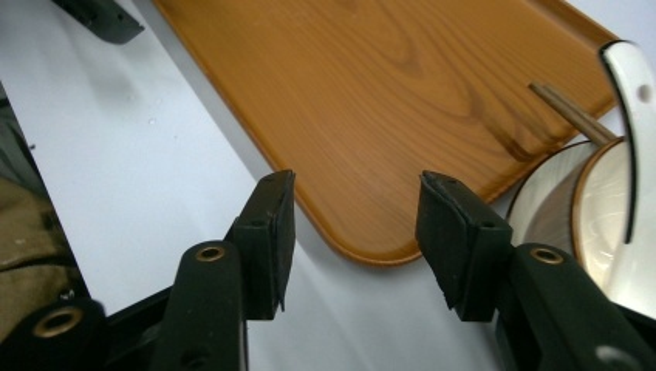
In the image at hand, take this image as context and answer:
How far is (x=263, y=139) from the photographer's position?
0.187 meters

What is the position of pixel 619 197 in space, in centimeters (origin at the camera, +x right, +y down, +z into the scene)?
(10.4, 0.4, 11.9)

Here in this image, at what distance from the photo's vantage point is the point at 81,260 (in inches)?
5.94

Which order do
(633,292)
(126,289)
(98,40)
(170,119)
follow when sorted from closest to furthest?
(633,292)
(126,289)
(170,119)
(98,40)

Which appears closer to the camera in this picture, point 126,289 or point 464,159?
point 126,289

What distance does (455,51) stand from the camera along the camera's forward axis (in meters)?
0.234

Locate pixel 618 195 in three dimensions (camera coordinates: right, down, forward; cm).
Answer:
(10.3, 0.4, 11.8)

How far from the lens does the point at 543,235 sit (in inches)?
4.63

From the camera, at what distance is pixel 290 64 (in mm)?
214

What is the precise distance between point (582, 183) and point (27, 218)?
264 mm

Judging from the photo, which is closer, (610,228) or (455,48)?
(610,228)

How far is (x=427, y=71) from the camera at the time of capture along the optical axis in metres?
0.222

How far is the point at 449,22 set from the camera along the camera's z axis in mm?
248

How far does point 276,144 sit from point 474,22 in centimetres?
18.2

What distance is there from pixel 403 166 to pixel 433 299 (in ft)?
0.233

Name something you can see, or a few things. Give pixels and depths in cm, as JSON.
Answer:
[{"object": "spoon", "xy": [630, 116], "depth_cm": 11.1}, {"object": "bowl", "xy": [601, 209], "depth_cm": 11.8}]

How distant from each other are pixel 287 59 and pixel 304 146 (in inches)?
2.64

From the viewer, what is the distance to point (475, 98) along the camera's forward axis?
0.215 metres
